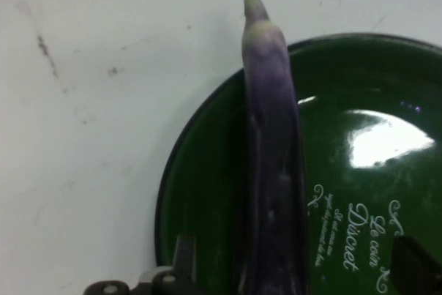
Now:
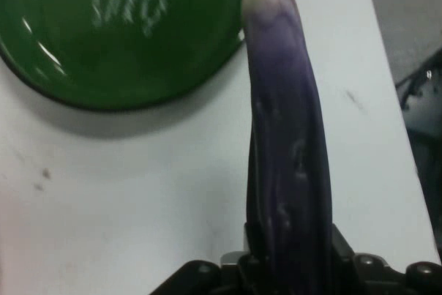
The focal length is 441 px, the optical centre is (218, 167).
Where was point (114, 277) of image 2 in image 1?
out of view
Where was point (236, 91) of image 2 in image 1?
out of view
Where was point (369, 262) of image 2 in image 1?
on the gripper
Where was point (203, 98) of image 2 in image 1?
out of view
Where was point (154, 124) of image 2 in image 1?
out of view
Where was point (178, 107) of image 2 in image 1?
out of view
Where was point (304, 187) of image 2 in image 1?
moved
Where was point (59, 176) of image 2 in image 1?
out of view
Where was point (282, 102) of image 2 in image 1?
moved
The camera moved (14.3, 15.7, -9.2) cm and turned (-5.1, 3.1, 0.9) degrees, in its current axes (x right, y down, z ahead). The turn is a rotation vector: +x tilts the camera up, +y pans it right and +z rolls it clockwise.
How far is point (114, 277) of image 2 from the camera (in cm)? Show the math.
Same point in image 1: out of view, so can't triangulate
Estimated depth ≈ 32.6 cm
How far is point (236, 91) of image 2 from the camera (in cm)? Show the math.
Same point in image 1: out of view, so can't triangulate
Estimated depth ≈ 34.4 cm
